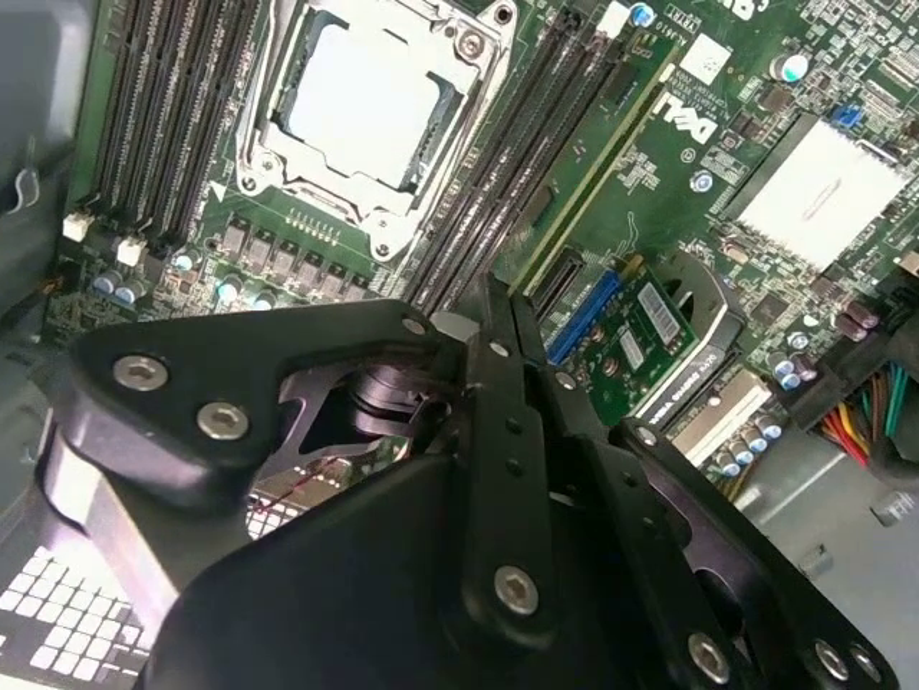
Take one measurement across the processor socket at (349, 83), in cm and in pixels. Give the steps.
True size ≈ 7.1 cm
Edges: (277, 47), (469, 143)
Apparent size = sqrt((469 - 277)^2 + (143 - 47)^2) = 215 px
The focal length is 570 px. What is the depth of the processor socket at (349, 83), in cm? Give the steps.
Distance = focal length * true size / apparent size = 570 * 7.1 / 215 = 18.8 cm
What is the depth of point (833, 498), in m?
0.238
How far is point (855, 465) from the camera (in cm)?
23.5
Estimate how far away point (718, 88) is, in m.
0.195
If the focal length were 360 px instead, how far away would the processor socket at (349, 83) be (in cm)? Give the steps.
Distance = focal length * true size / apparent size = 360 * 7.1 / 215 = 11.9 cm
